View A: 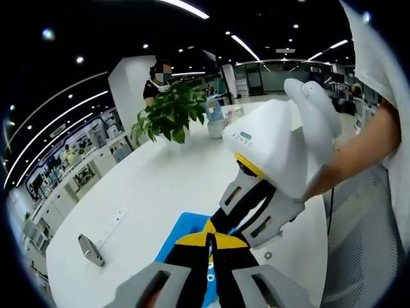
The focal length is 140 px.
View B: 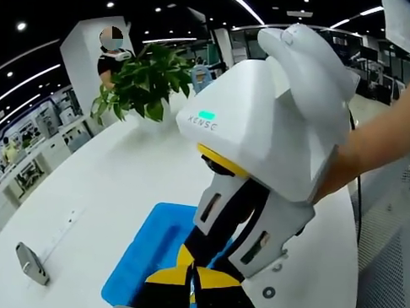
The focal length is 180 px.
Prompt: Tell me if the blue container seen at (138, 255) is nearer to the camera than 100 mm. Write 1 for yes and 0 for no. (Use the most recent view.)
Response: 0

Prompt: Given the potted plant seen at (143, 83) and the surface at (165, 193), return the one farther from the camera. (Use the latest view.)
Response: the potted plant seen at (143, 83)

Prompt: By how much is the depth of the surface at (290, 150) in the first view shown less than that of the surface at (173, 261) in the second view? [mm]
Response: 155 mm

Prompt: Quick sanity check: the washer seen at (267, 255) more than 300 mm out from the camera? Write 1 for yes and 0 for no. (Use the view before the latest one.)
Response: 0

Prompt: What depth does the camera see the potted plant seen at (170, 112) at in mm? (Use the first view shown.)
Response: 505 mm

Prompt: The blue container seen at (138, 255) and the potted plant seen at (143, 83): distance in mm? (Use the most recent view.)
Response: 474 mm

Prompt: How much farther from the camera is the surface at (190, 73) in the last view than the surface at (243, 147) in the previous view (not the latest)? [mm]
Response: 530 mm

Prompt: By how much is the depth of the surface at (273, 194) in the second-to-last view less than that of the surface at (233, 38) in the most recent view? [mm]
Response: 4003 mm

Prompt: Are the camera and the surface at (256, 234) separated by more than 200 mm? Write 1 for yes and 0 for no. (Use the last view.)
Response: 0

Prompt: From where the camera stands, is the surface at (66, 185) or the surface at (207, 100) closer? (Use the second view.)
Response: the surface at (207, 100)

